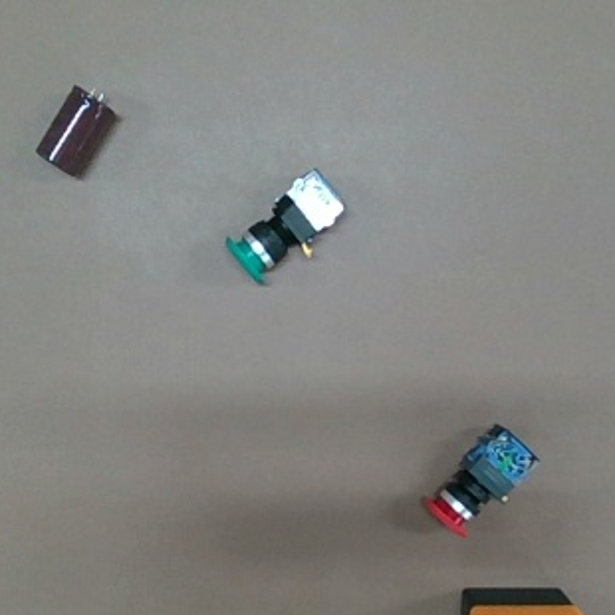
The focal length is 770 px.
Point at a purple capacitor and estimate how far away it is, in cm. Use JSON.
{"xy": [84, 120], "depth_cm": 49.3}
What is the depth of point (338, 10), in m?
0.504
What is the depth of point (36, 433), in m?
0.555
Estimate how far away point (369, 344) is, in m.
0.542
